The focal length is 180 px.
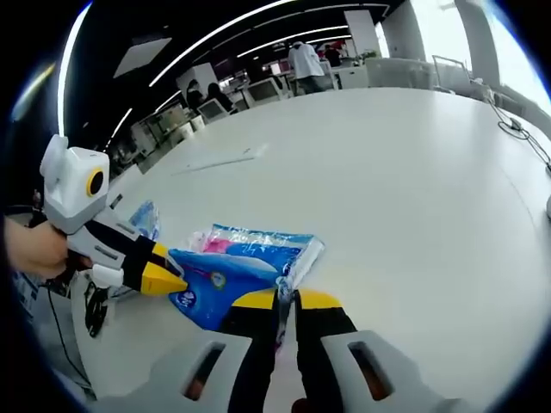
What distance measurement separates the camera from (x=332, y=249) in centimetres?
14.6

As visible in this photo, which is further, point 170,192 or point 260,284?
point 170,192

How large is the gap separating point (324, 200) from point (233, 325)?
0.504 feet

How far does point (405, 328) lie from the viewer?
0.080 m

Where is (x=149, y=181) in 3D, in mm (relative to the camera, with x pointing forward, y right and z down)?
(530, -499, -102)

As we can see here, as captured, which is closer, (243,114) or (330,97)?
(330,97)

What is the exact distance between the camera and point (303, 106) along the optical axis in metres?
0.533

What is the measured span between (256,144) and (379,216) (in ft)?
0.999

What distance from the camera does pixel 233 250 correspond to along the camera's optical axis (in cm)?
16.3

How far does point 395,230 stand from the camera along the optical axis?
0.137 m

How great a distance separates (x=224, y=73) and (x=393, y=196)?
366.8 centimetres

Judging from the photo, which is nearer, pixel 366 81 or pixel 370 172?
pixel 370 172

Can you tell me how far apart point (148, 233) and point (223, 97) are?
298.9 cm

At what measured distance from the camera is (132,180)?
1540mm

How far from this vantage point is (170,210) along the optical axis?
0.290 m

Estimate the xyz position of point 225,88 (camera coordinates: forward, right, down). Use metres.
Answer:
(2.812, -1.152, -2.353)

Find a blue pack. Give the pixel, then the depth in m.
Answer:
[145, 219], 0.274 m

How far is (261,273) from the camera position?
12.6 centimetres
